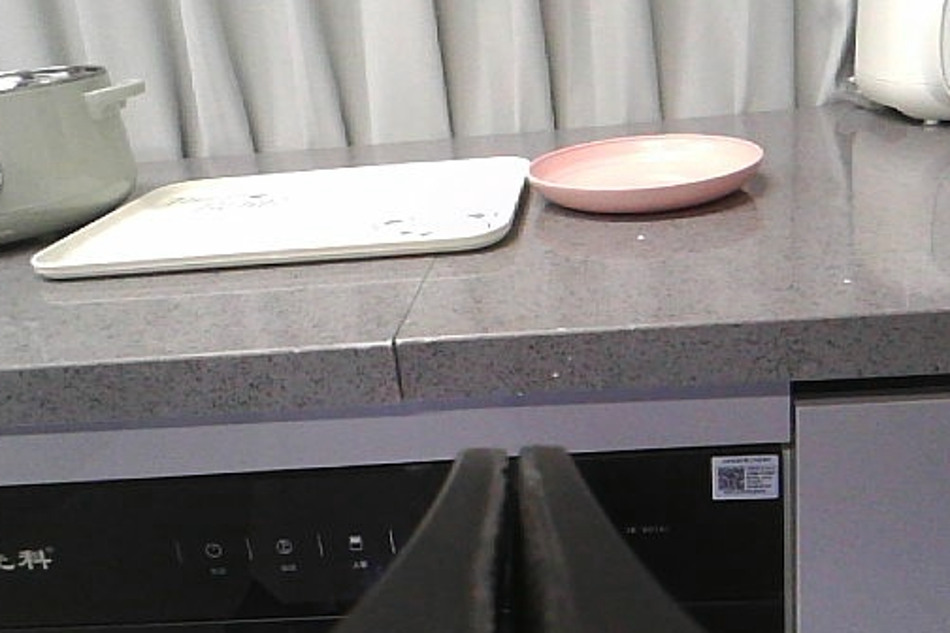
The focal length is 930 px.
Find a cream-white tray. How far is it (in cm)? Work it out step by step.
Pixel: (328, 228)
Opposite edges: (74, 232), (519, 200)
Size in the image = sqrt((519 - 74)^2 + (232 - 200)^2) = 446 px
Real size: about 37.7 cm
Depth = focal length * real size / size in the image = 930 * 37.7 / 446 = 78.6 cm
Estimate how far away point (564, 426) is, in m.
0.566
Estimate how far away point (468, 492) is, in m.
0.102
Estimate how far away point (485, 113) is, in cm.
115.1
